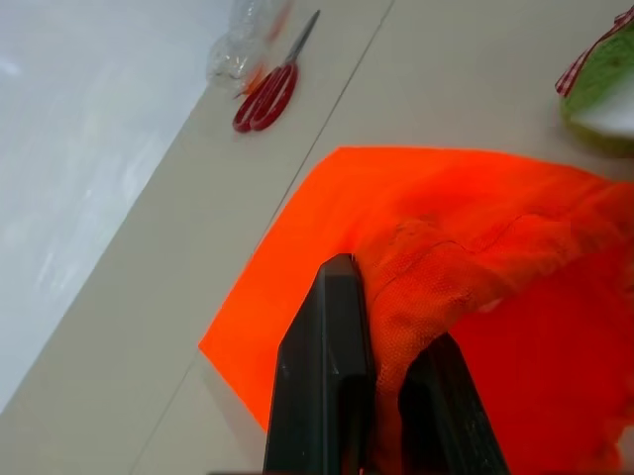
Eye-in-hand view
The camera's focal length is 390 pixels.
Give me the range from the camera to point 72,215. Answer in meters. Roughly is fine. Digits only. 0.59
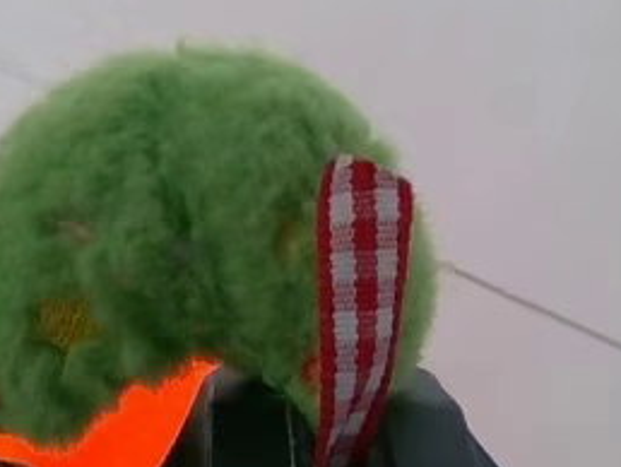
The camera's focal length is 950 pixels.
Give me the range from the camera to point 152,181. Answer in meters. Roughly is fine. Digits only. 0.08
